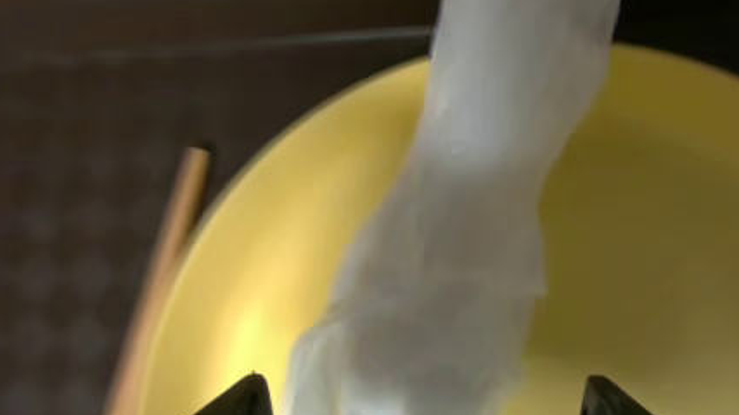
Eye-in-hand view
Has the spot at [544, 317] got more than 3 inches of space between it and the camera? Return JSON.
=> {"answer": true}
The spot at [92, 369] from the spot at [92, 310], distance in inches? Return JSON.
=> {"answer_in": 0.7}
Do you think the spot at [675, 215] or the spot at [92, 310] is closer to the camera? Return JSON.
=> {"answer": "spot at [675, 215]"}
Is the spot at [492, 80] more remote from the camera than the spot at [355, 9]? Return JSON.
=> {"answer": false}
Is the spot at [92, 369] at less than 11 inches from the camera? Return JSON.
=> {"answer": true}
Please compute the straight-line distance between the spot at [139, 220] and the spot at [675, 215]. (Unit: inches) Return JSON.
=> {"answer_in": 5.8}
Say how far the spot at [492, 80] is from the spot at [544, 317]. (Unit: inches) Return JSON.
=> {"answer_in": 2.3}
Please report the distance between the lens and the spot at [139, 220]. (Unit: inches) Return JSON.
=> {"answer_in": 6.7}
